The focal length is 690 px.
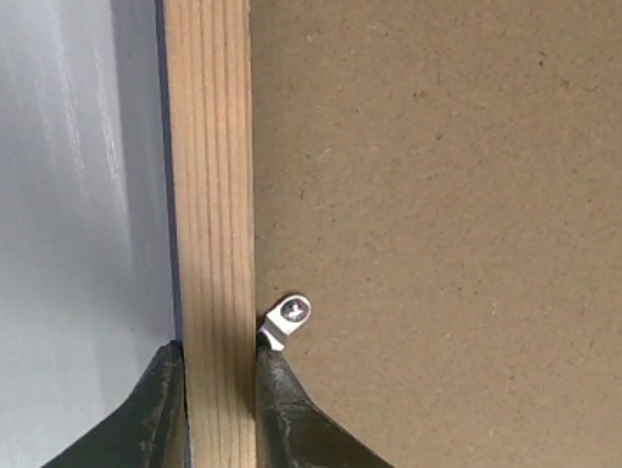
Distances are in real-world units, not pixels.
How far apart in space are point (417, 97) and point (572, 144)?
4.6 centimetres

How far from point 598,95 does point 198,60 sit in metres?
0.10

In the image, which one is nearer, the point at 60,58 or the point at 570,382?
the point at 60,58

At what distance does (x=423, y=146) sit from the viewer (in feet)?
0.56

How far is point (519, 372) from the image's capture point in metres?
0.20

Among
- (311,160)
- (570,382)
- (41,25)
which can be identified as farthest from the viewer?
(570,382)

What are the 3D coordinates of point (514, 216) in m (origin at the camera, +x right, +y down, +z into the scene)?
(0.053, -0.004, 0.187)

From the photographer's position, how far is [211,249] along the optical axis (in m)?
0.14

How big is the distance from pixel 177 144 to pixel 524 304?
112mm

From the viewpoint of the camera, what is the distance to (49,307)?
0.15 metres

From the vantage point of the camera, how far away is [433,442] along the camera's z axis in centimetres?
20.3

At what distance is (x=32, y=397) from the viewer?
0.15 meters

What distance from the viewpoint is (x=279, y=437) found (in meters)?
0.09

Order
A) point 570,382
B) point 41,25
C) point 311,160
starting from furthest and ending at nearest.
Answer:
point 570,382
point 311,160
point 41,25

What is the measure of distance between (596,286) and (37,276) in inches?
6.04

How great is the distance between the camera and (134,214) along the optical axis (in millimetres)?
155

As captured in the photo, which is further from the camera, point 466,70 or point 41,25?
point 466,70

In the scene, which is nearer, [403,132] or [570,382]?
[403,132]

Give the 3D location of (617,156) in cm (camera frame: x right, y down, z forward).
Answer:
(8.0, -1.9, 19.0)

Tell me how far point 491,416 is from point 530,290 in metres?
0.04

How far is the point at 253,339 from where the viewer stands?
0.15 meters

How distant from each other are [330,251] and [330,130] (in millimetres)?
31

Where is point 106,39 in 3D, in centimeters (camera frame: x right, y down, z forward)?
(-4.3, -4.0, 14.0)
